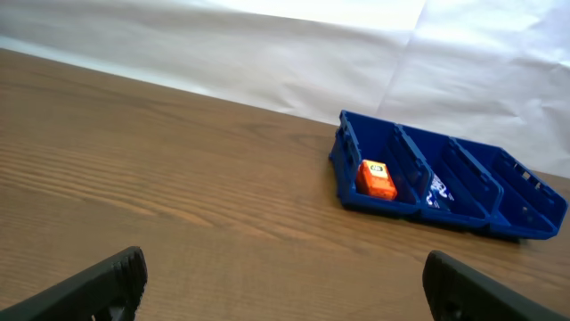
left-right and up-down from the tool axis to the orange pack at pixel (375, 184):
11.1 centimeters to the right, 12.5 centimeters down.
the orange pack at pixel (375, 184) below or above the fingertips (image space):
Above.
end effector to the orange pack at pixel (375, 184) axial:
26.7 centimeters.
